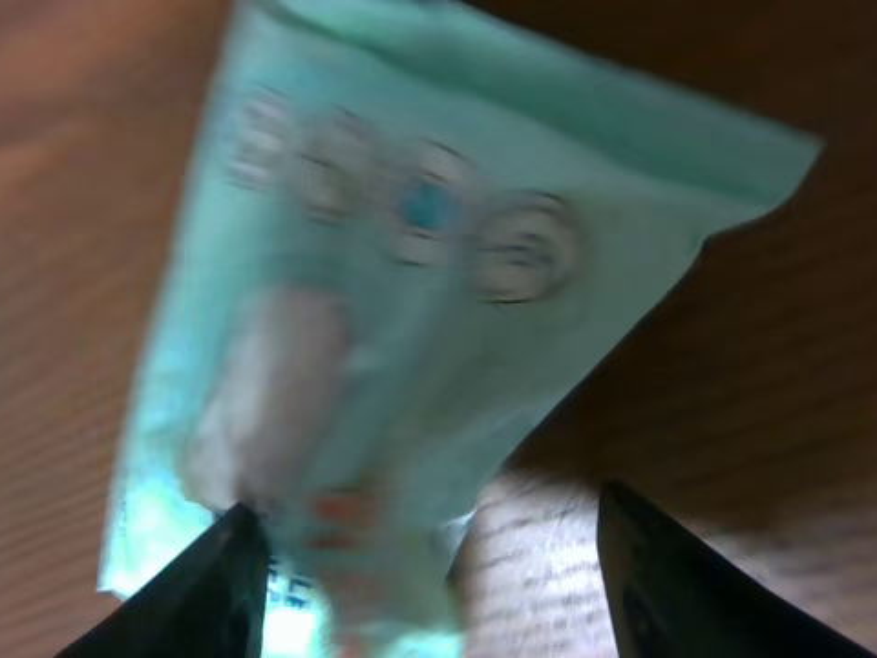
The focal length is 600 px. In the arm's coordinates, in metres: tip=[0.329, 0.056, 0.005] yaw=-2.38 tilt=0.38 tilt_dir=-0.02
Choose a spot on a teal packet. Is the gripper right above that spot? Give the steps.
Teal packet: pixel (464, 191)
Where the gripper would land: (422, 525)
Error right in the picture ≈ 0.007 m
Error up in the picture ≈ 0.055 m
Picture right, in the arm's axes = (cos(yaw), sin(yaw)) = (cos(-2.38), sin(-2.38)) = (-0.724, -0.690)
Picture up, in the arm's axes = (-sin(yaw), cos(yaw)) = (0.690, -0.724)
Move = error right × picture right + error up × picture up = 0.007 × (-0.724, -0.690) + 0.055 × (0.690, -0.724) = (0.033, -0.045) m
Target = tip + move = (0.329, 0.056) + (0.033, -0.045) = (0.362, 0.011) m
Distance to move = √(0.033² + (-0.045)²) = 0.056 m
Lined up (within 0.02 m)? 0.056 ≥ 0.02, so no
